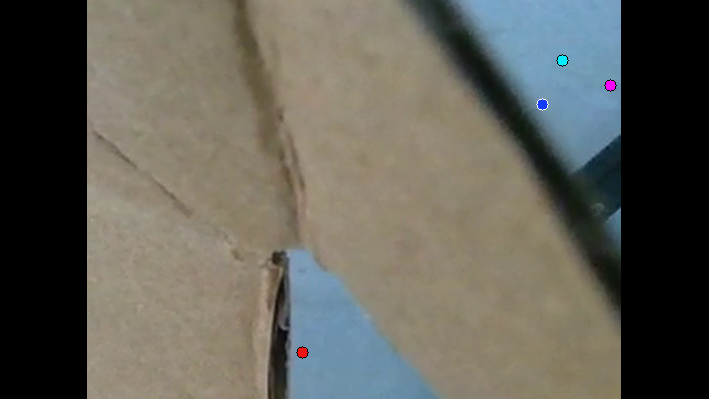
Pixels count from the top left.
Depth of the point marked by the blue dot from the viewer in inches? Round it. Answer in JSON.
{"answer_in": 13}
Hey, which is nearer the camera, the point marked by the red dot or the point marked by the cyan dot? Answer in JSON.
{"answer": "point marked by the red dot"}
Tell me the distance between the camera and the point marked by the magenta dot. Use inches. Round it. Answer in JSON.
{"answer_in": 13}
